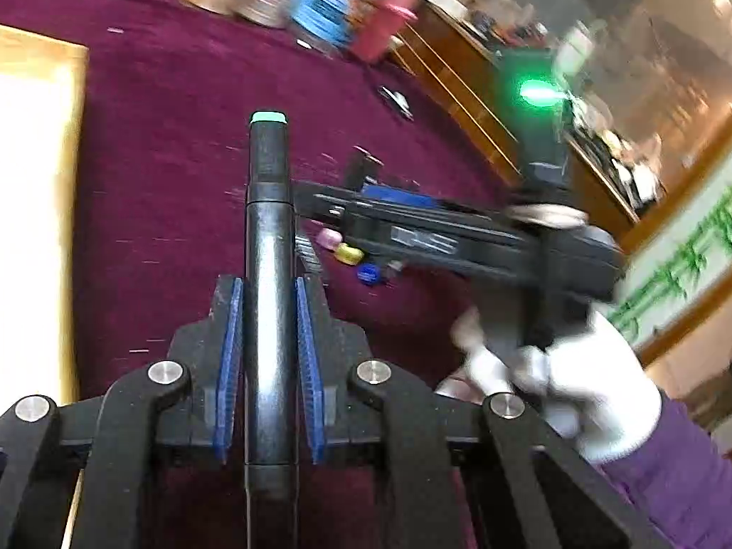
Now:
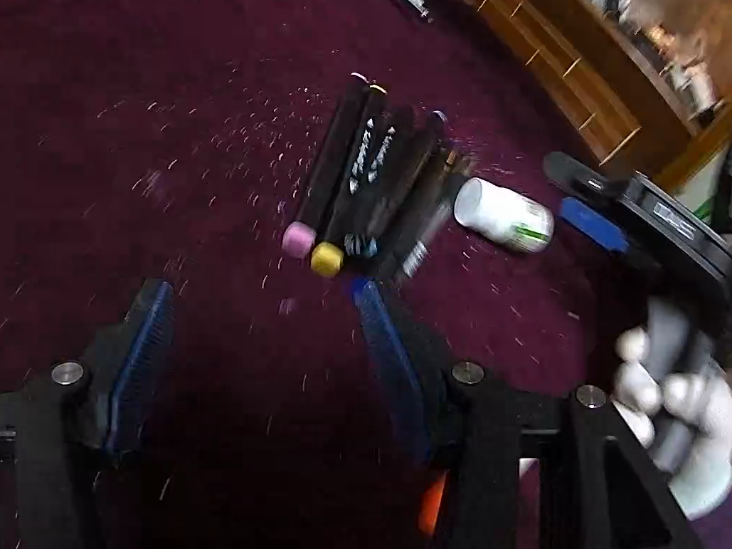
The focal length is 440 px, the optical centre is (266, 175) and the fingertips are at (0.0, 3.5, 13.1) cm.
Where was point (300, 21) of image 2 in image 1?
[318, 108]
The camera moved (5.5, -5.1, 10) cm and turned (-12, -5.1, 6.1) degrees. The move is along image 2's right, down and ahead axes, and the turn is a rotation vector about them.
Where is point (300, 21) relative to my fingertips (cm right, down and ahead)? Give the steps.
Same point in image 1: (318, 108)
Lens distortion: small
Corrected for the turn = (318, 108) rotated by (12, 5.1, -6.1) degrees = (349, 0)
Parallax in x = 349 - 300 = 49 px
Pixels from centre = 349 - 266 = 83 px
Depth = (focal length × move right - pixels from centre × move ahead) / parallax = (440 × 5.5 - 83 × 10) / 49 = (2420 - 830) / 49 = 1590 / 49 = 32.4 cm
Right of the camera ≈ 2.6 cm
Down from the camera ≈ -11.9 cm
From the fingertips = (right, down, depth) - fingertips = (2.6, -11.9, 32.4) - (0.0, 3.5, 13.1) = (2.6, -15.4, 19.3) cm
Between the fingers? no
